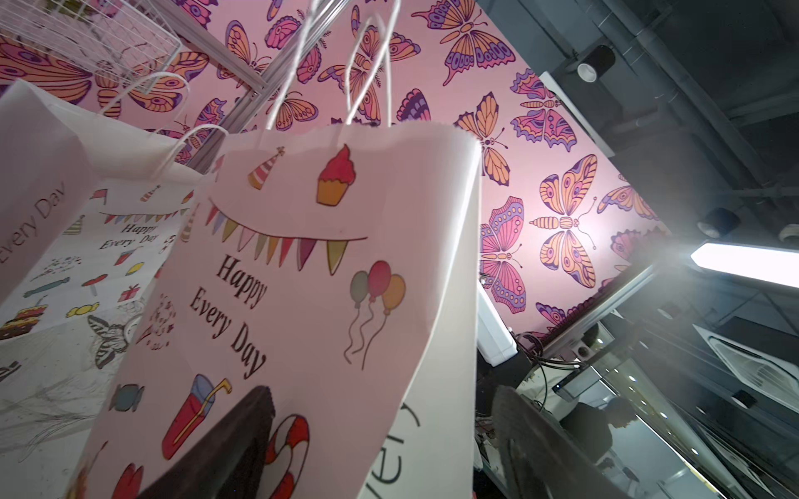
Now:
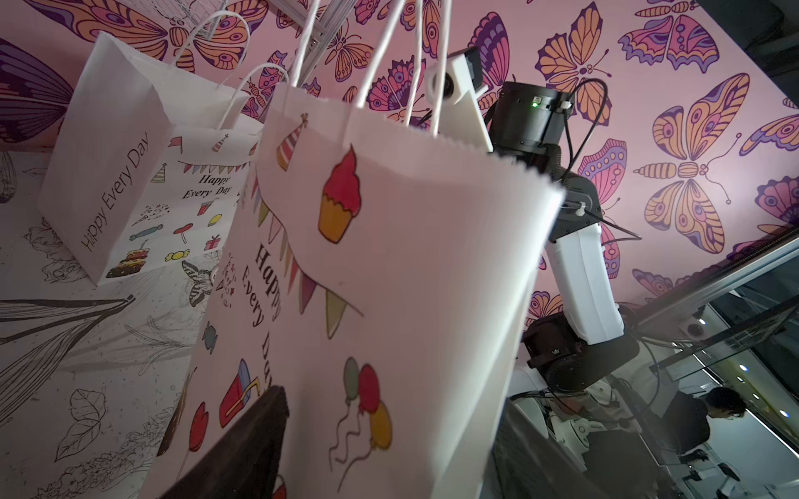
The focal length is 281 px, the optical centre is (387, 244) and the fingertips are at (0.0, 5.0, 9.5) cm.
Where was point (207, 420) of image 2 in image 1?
[140, 474]
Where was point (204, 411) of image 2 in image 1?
[134, 470]
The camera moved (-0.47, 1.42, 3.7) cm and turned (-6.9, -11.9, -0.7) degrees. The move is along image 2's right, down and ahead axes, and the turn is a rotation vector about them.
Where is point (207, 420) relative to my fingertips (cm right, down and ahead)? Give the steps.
Match in image 1: (140, 474)
Lens distortion: small
Without the rotation = (140, 474) rotated by (6.9, 11.9, 0.7) degrees = (240, 395)
Disparity in x = 240 - 207 = 33 px
Pixels from centre = 240 - 387 = -147 px
Depth = (focal length * move right - pixels from centre * move ahead) / disparity = (281 * (-0.47) - (-147) * 3.7) / 33 = (-132.07 - (-543.9)) / 33 = 411.83 / 33 = 12.5 cm
Right of the camera ~ -8.0 cm
Down from the camera ~ 7.3 cm
From the fingertips = (right, down, depth) - fingertips = (-8.0, 7.3, 12.5) - (0.0, 5.0, 9.5) = (-8.0, 2.3, 3.0) cm
Between the fingers? no
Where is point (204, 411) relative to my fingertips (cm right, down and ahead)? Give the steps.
Match in image 1: (134, 470)
Lens distortion: small
Without the rotation = (134, 470) rotated by (6.9, 11.9, 0.7) degrees = (236, 392)
Disparity in x = 236 - 204 = 32 px
Pixels from centre = 236 - 387 = -151 px
Depth = (focal length * move right - pixels from centre * move ahead) / disparity = (281 * (-0.47) - (-151) * 3.7) / 32 = (-132.07 - (-558.7)) / 32 = 426.63 / 32 = 13.3 cm
Right of the camera ~ -8.6 cm
Down from the camera ~ 7.4 cm
From the fingertips = (right, down, depth) - fingertips = (-8.6, 7.4, 13.3) - (0.0, 5.0, 9.5) = (-8.6, 2.4, 3.8) cm
Between the fingers? no
